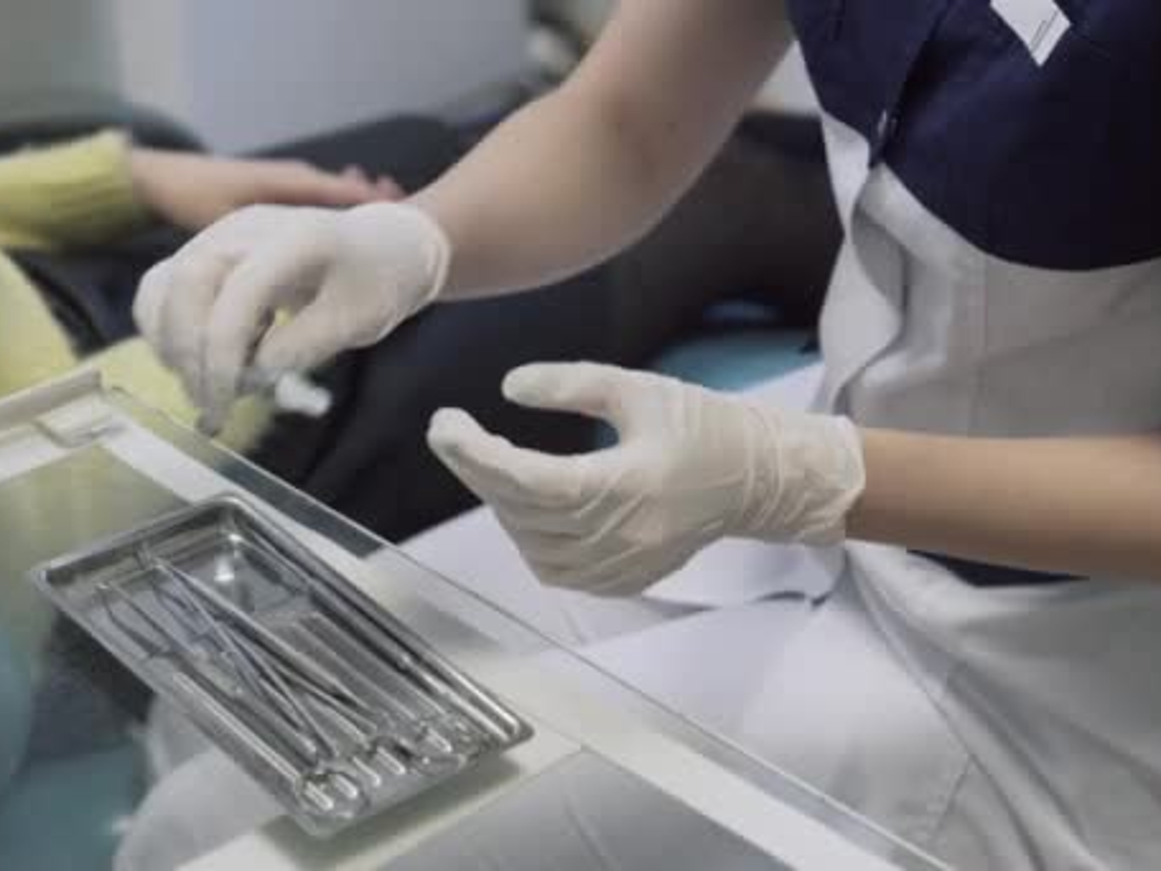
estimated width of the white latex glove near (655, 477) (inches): 3
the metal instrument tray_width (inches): 3
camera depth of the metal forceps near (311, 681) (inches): 40
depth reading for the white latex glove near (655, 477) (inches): 41
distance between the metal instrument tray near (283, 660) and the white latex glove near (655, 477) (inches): 7
